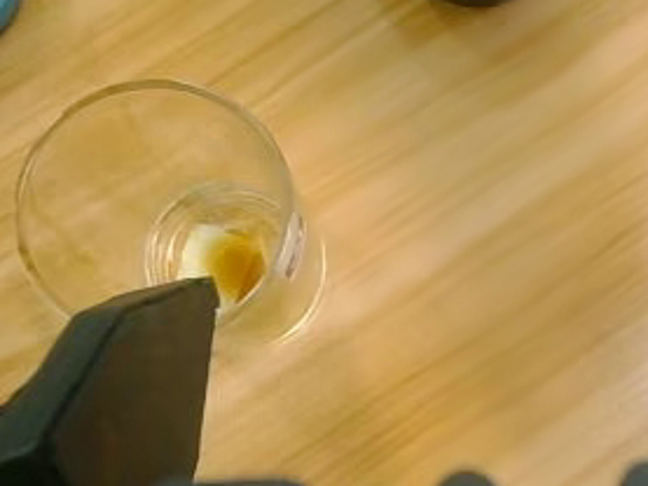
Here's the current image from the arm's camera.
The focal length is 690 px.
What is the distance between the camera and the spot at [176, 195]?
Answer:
approximately 27.4cm
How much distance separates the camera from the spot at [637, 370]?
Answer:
approximately 24.4cm
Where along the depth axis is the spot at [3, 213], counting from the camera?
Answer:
approximately 29.0cm
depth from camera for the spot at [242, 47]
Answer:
approximately 29.1cm
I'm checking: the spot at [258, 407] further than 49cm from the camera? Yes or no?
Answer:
no
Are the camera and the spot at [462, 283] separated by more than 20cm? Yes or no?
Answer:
yes
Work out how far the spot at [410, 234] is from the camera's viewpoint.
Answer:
approximately 26.7cm
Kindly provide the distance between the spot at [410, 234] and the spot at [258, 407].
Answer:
approximately 8.7cm
